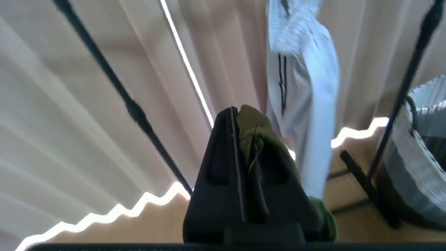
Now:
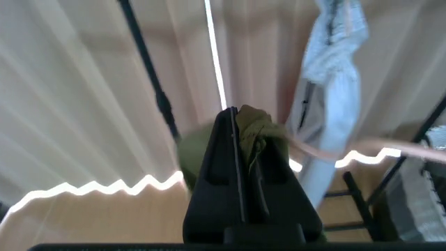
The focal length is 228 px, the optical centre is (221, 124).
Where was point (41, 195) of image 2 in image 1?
[37, 240]
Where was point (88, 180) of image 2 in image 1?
[85, 213]
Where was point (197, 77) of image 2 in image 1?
[172, 83]
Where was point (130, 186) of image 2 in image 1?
[130, 208]
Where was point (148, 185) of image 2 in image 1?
[148, 203]
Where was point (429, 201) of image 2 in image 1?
[425, 160]
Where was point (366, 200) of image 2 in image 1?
[366, 174]
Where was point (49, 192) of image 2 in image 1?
[46, 235]
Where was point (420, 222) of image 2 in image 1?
[421, 183]
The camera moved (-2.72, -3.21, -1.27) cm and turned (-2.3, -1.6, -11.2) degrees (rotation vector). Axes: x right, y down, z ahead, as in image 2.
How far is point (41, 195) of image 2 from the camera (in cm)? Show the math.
Same point in image 1: (37, 240)
Lens distortion: small
Corrected for the turn = (37, 240) rotated by (2.3, 1.6, 11.2) degrees = (33, 191)
Parallax in x = 33 - 41 = -8 px, too small to triangulate
Estimated depth ≈ 133.1 cm
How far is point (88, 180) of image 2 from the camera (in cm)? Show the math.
Same point in image 1: (85, 213)
Lens distortion: small
Corrected for the turn = (85, 213) rotated by (2.3, 1.6, 11.2) degrees = (82, 175)
Parallax in x = 82 - 88 = -6 px, too small to triangulate
Estimated depth ≈ 122.5 cm
